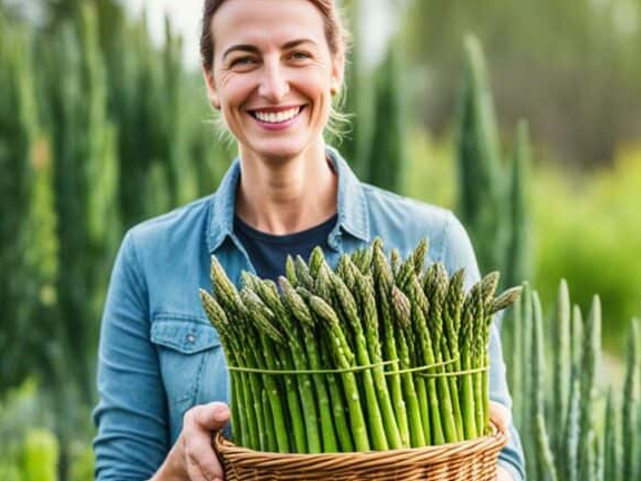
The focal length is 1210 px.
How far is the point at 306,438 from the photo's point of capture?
2.00 meters

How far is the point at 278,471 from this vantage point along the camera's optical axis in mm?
1889

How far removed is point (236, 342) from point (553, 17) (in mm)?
25328

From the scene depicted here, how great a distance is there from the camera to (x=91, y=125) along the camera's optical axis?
629 cm

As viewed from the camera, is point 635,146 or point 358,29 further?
point 635,146

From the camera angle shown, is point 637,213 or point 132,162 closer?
point 132,162

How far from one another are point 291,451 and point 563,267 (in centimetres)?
992

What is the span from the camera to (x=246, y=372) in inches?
79.7

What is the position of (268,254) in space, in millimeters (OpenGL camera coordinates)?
(-100, -27, -2369)

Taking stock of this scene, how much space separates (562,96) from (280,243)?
2678 centimetres

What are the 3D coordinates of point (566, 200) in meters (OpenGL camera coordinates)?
(2.87, 0.46, -14.01)

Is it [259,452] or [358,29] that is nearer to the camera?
[259,452]

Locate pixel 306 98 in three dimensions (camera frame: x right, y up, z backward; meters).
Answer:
(-0.02, 0.26, -2.20)

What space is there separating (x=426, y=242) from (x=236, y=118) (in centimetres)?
41

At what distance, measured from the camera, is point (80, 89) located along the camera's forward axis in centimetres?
634

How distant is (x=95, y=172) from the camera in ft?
20.7

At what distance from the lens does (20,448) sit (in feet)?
18.3

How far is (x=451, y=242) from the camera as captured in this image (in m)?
2.34

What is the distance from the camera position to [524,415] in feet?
11.7

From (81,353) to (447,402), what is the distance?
15.0ft

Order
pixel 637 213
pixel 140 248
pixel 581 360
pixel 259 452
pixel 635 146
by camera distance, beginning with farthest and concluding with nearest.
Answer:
pixel 635 146 → pixel 637 213 → pixel 581 360 → pixel 140 248 → pixel 259 452

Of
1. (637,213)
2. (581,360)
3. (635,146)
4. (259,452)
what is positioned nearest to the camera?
(259,452)

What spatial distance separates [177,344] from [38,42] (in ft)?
17.1
